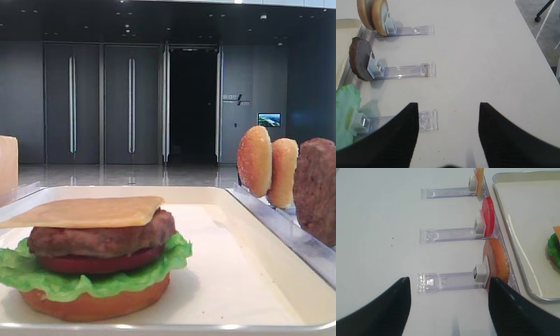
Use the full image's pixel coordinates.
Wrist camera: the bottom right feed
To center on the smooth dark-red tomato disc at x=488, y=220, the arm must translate right.
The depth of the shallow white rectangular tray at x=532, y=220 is 16 inches.
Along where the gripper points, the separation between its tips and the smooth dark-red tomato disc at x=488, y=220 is 9 inches.
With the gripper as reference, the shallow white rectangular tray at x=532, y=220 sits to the right.
